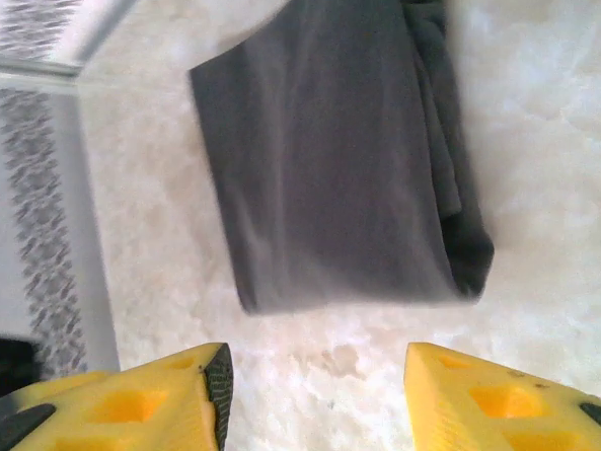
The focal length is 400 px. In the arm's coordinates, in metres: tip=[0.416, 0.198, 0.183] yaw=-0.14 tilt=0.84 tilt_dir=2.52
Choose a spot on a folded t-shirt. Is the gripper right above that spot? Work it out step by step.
Folded t-shirt: pixel (335, 147)
Going straight down, the gripper lands at: (536, 255)
Offset right in the image ≈ -0.099 m
Offset up in the image ≈ 0.060 m
Image right, in the arm's axes = (cos(yaw), sin(yaw)) = (cos(-0.14), sin(-0.14)) = (0.990, -0.140)
Image up, in the arm's axes = (-sin(yaw), cos(yaw)) = (0.140, 0.990)
Move = offset right · image right + offset up · image up = -0.099 · (0.990, -0.140) + 0.060 · (0.140, 0.990) = (-0.090, 0.073) m
Goal = tip + move = (0.416, 0.198) + (-0.090, 0.073) = (0.326, 0.271) m
Length of the move = √((-0.090)² + 0.073²) = 0.116 m
Lined up (within 0.02 m)? 0.116 ≥ 0.02, so no
